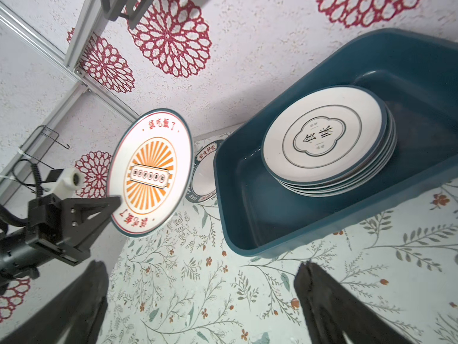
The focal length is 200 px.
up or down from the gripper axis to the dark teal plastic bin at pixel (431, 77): up
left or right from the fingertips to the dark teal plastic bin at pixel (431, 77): right
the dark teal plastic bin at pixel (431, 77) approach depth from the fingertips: 0.217m
